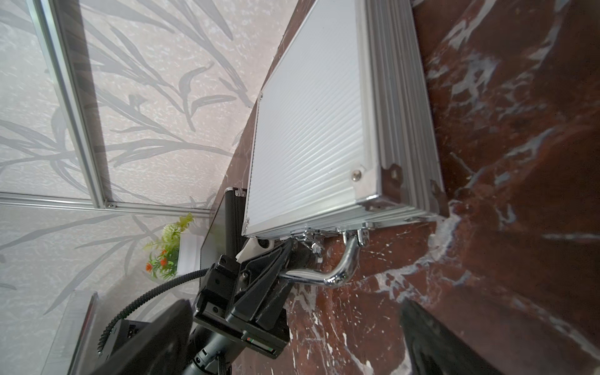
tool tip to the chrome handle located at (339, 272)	8.0 cm.
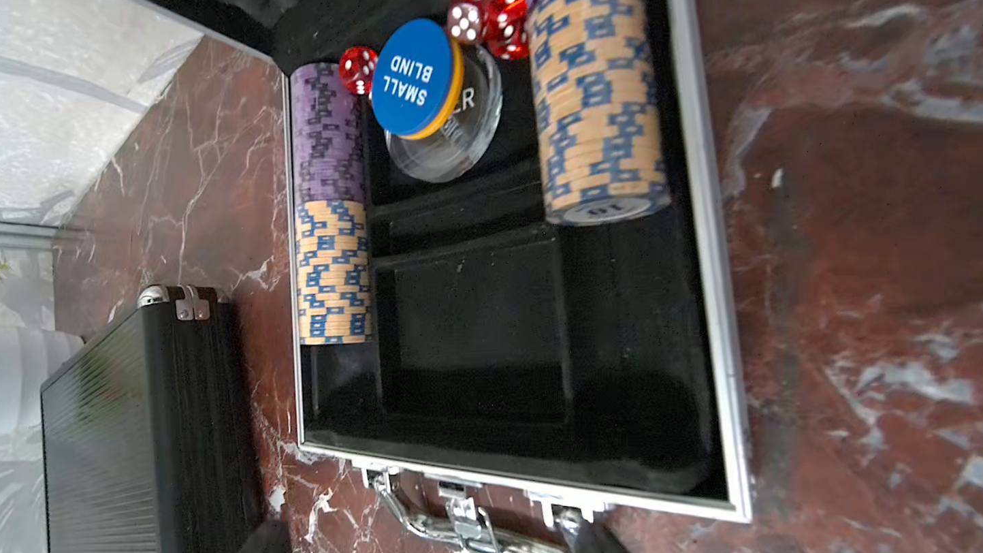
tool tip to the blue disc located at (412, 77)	18.0 cm.
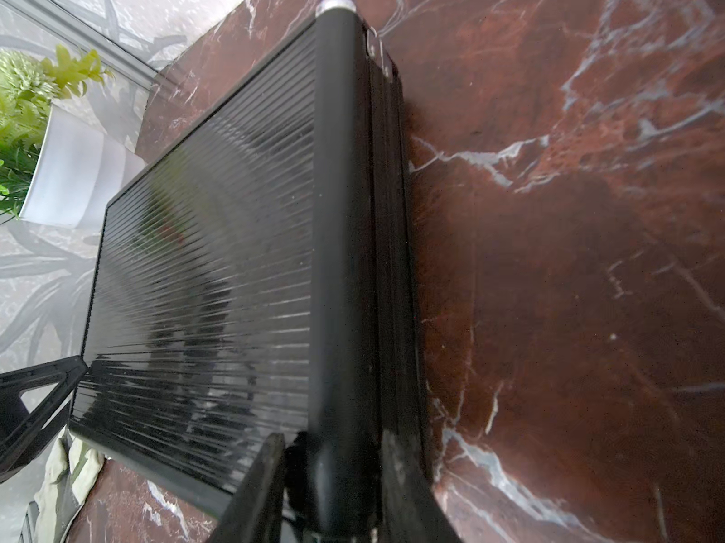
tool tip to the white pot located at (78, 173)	38.7 cm.
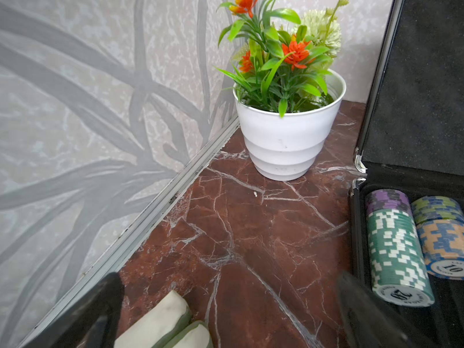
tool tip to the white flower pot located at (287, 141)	15.4 cm.
